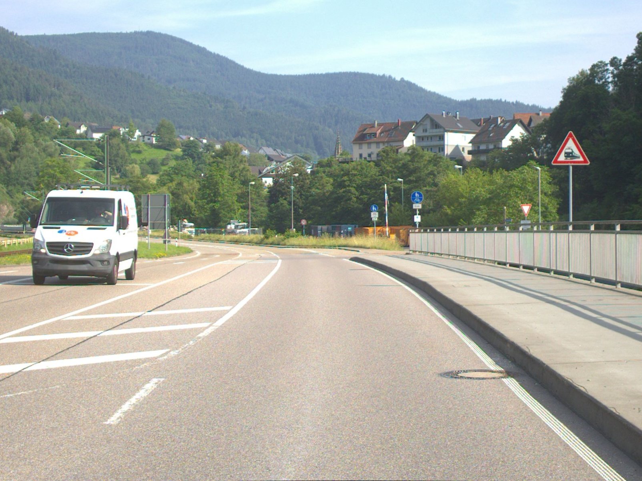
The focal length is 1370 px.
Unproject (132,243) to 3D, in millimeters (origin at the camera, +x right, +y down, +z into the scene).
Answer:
(-4576, 80, 33512)

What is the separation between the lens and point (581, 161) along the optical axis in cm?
3043

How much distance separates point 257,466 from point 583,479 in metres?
2.00

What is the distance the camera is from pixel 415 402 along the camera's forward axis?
37.8 ft

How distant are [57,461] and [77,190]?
86.8 feet

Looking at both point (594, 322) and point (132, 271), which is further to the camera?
point (132, 271)

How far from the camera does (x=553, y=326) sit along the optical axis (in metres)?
16.9

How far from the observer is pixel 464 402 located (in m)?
11.5

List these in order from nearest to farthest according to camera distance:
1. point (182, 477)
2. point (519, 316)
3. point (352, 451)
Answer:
point (182, 477) < point (352, 451) < point (519, 316)

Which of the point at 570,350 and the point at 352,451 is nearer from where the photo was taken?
the point at 352,451

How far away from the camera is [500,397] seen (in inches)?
465

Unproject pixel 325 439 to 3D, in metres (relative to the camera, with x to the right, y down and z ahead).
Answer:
(0.03, 1.37, 9.51)

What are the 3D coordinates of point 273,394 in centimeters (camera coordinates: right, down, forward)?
(-41, 131, 1178)

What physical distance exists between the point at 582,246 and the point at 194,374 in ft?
55.4

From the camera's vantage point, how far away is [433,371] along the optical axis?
45.1ft

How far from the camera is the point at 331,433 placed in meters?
9.91

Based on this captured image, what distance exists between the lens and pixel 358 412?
1091cm

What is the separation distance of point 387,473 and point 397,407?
2.88 metres

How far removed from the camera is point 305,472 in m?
8.26

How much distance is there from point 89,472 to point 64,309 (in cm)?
1472

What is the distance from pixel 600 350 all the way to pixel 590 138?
16.8 meters

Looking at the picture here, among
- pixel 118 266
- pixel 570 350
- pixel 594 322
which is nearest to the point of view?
pixel 570 350
